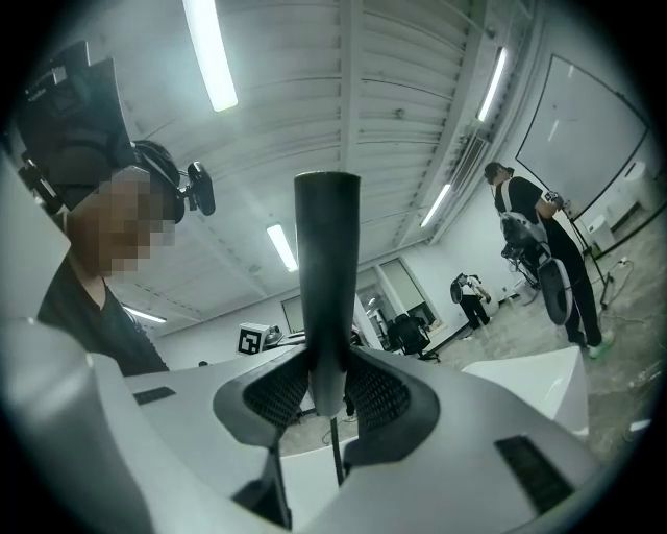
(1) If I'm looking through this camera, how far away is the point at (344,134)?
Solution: 130.6 centimeters.
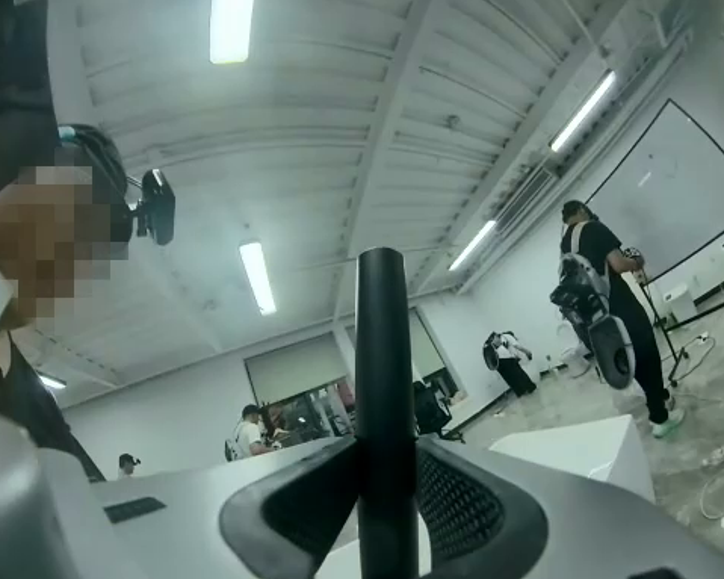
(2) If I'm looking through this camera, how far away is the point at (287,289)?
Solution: 288.2 centimeters.
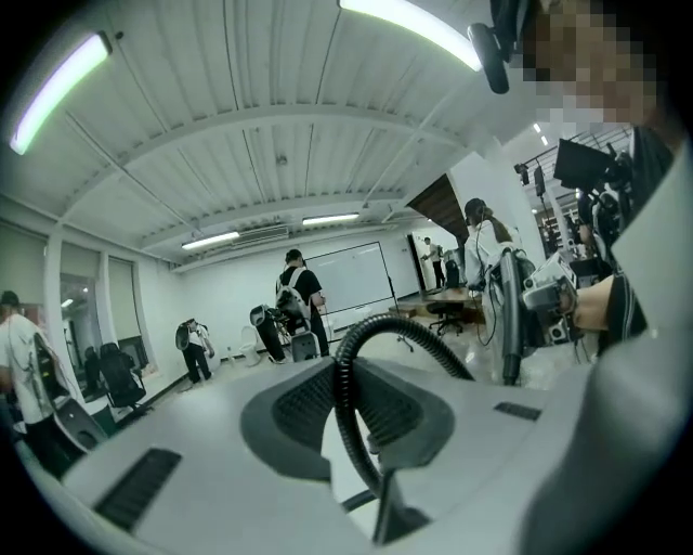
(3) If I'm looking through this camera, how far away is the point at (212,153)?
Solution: 117.9 centimeters.
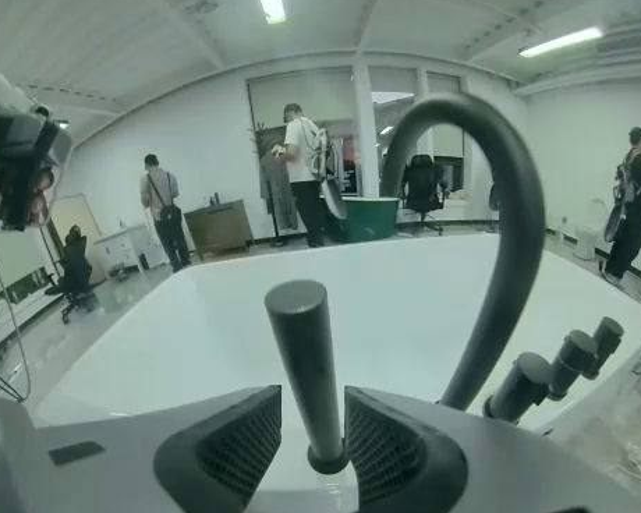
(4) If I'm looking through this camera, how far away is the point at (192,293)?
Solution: 67.7 centimeters.
